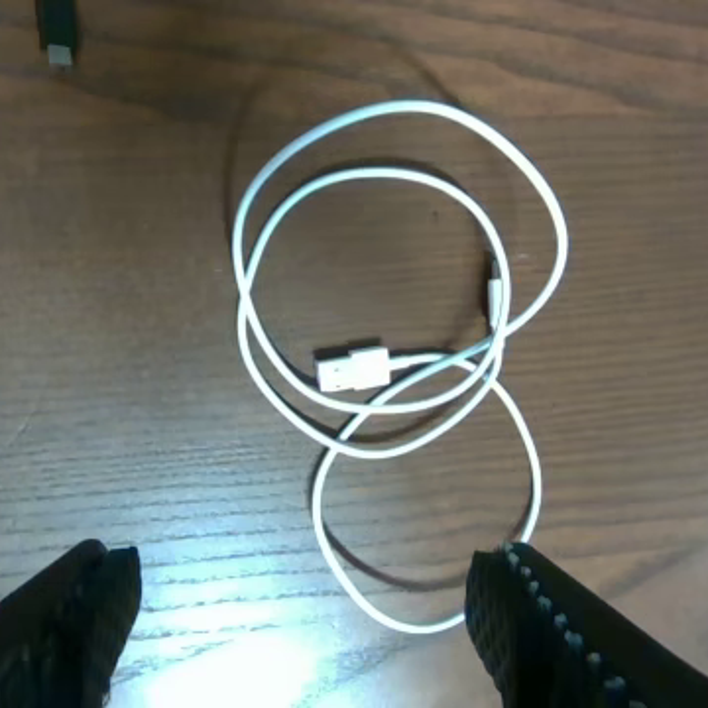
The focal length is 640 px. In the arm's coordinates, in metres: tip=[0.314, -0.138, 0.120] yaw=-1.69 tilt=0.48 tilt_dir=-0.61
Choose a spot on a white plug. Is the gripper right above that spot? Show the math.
White plug: pixel (354, 372)
Where the gripper would land: (213, 437)
Gap right in the picture ≈ 0.050 m
Gap up in the picture ≈ 0.023 m
Picture right, in the arm's axes = (cos(yaw), sin(yaw)) = (cos(-1.69), sin(-1.69)) = (-0.119, -0.993)
Picture up, in the arm's axes = (-sin(yaw), cos(yaw)) = (0.993, -0.119)
Move = gap right * picture right + gap up * picture up = 0.050 * (-0.119, -0.993) + 0.023 * (0.993, -0.119) = (0.017, -0.052) m
Target = tip + move = (0.314, -0.138) + (0.017, -0.052) = (0.331, -0.190) m
Length of the move = sqrt(0.017^2 + (-0.052)^2) = 0.055 m
Lined up (within 0.02 m)? 0.055 >= 0.02, so no
